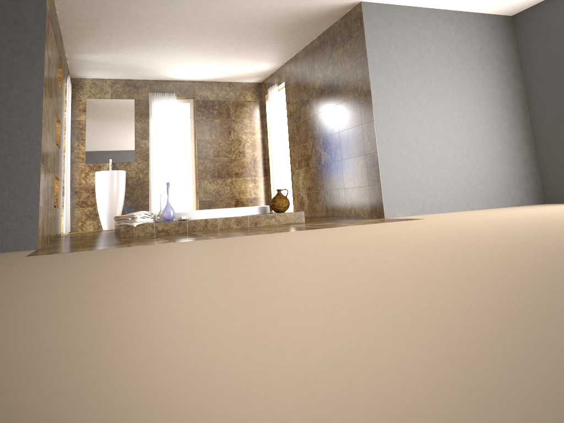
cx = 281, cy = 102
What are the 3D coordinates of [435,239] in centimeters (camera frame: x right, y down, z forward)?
(81, 73, 252)

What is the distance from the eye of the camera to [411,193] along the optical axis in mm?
5298

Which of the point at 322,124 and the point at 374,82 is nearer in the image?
the point at 374,82

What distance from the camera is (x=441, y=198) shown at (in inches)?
214

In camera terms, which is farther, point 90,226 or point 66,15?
point 90,226

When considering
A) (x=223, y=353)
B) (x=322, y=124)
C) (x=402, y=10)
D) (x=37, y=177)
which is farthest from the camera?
(x=322, y=124)

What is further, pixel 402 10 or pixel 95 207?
pixel 95 207

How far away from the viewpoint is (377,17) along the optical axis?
5.66m

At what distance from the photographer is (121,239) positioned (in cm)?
450

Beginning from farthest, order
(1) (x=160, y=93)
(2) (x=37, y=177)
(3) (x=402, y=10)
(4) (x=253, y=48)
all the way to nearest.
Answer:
(1) (x=160, y=93), (4) (x=253, y=48), (3) (x=402, y=10), (2) (x=37, y=177)

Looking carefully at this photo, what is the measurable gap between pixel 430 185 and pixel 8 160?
168 inches

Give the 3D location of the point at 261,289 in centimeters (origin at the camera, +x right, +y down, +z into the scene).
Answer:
(-6, 56, 142)

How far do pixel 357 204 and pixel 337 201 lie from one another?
1.68 ft

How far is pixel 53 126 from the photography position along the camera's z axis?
5088 mm

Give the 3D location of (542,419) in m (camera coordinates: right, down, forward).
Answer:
(0.29, 0.35, 0.52)

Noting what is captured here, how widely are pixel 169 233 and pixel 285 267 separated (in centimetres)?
333

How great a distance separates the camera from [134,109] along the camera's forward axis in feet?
26.8

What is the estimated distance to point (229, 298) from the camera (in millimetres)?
1319

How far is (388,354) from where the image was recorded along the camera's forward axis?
768 mm

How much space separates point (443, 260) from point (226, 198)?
6.91 metres

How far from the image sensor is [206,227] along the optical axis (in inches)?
199

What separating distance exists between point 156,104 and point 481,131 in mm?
5264

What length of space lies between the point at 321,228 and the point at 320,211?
8.48 feet
